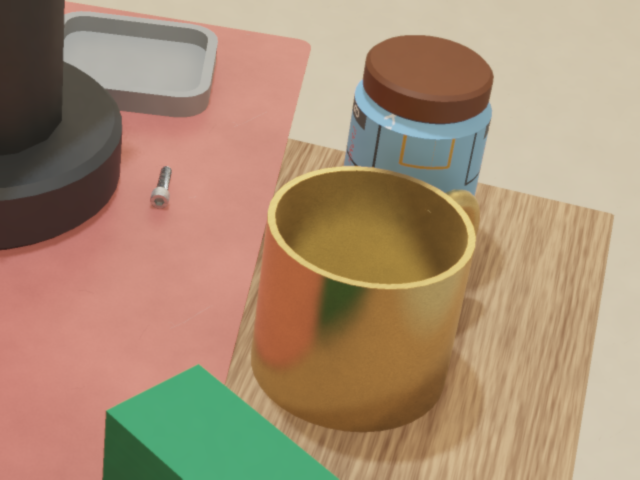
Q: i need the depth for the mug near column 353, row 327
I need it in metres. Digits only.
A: 0.621
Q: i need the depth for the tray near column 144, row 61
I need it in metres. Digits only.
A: 0.875
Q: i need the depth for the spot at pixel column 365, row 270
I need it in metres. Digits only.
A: 0.708
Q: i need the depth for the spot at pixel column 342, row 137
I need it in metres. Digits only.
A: 2.548
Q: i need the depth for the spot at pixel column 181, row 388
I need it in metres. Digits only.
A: 0.580
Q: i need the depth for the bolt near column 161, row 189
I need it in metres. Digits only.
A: 0.763
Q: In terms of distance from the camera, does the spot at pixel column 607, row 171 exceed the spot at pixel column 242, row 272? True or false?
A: True.
